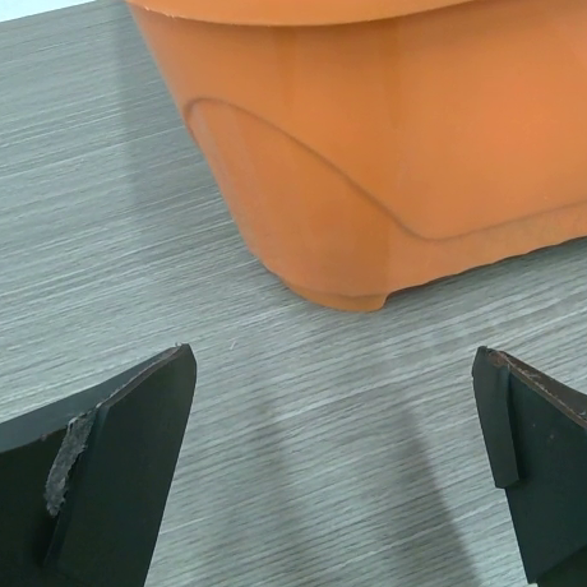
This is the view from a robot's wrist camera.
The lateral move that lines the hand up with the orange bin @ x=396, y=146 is 0.7 inches right.
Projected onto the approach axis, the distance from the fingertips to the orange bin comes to 1.8 inches.
